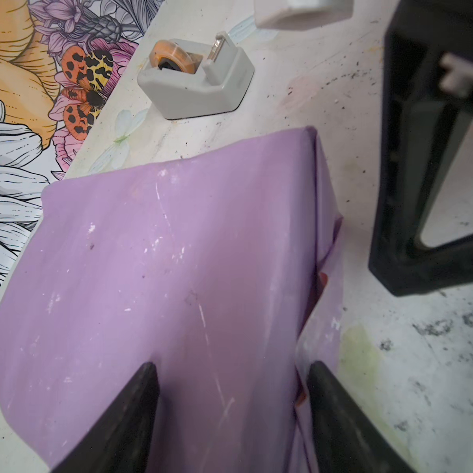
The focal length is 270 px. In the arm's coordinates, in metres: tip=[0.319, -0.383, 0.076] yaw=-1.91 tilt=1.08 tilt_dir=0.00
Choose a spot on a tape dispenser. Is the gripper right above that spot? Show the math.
Tape dispenser: at (194, 77)
Going straight down, the gripper lands at: (232, 381)
Offset right in the image ≈ -0.054 m
Offset up in the image ≈ 0.240 m
Image right, in the arm's axes = (cos(yaw), sin(yaw)) = (cos(-1.91), sin(-1.91)) = (-0.333, -0.943)
Image up, in the arm's axes = (-sin(yaw), cos(yaw)) = (0.943, -0.333)
Move = offset right × image right + offset up × image up = -0.054 × (-0.333, -0.943) + 0.240 × (0.943, -0.333) = (0.244, -0.029) m
Target = tip + move = (0.319, -0.383) + (0.244, -0.029) = (0.563, -0.412) m
Distance to move = √(0.244² + (-0.029)²) = 0.246 m
Lined up (within 0.02 m)? 0.246 ≥ 0.02, so no
